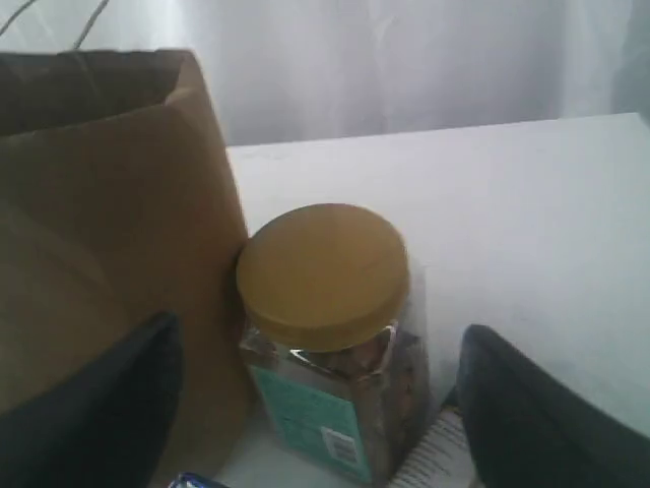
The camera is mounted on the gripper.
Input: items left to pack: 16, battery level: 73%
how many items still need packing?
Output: there are 16 items left to pack.
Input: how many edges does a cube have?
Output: a cube has 12 edges.
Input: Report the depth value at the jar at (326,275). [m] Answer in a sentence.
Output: Judging by eye, the jar at (326,275) is 0.270 m from the camera.
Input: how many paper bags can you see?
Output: just one
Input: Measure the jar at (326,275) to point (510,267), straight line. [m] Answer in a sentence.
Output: Measured in 3D, the distance from the jar at (326,275) to point (510,267) is 0.265 m.
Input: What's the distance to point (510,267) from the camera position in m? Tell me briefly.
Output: Point (510,267) lies at roughly 0.470 m from the camera.
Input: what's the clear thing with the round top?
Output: a jar with a lid
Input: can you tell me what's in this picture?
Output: a clear square jar with a gold lid and a green label sits on a white surface next to a brown paper bag, with dark gripper fingers at the bottom edge.
